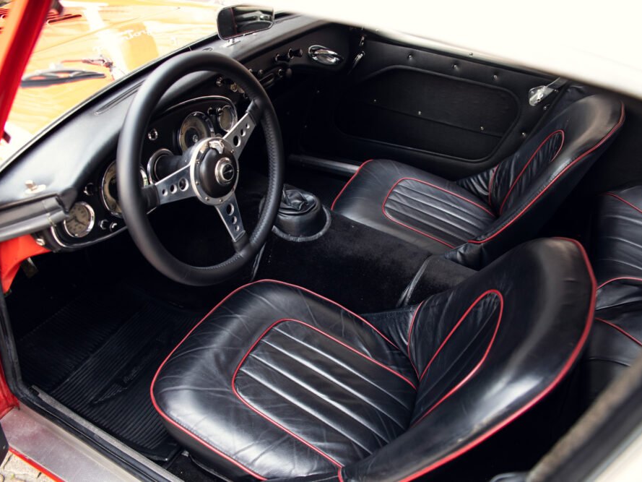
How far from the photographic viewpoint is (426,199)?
2022 millimetres

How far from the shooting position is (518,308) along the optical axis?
847 millimetres

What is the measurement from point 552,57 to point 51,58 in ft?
4.98

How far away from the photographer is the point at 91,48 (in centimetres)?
155

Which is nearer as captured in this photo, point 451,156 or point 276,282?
point 276,282

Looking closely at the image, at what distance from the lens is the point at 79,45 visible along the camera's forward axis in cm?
157

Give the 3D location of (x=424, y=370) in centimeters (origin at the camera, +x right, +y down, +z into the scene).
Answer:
(26, 33, 121)

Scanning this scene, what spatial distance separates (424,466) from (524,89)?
1.88 m

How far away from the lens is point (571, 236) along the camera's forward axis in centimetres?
190

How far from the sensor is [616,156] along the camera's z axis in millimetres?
1821

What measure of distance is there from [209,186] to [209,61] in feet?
0.97

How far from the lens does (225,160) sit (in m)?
1.21

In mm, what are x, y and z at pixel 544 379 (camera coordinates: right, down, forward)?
(309, 192, 665)

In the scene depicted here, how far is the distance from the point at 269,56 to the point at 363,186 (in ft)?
2.16

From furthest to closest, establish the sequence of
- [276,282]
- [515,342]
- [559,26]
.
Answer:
1. [276,282]
2. [515,342]
3. [559,26]

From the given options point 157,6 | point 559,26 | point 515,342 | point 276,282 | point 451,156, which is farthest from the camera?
point 451,156

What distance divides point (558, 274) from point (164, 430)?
4.20 feet

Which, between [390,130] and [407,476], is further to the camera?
[390,130]

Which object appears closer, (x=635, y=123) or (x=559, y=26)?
(x=559, y=26)

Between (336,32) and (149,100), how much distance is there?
136cm

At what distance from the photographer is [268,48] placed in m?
1.73

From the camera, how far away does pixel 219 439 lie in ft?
3.67

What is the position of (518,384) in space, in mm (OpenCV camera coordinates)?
(278, 201, 675)
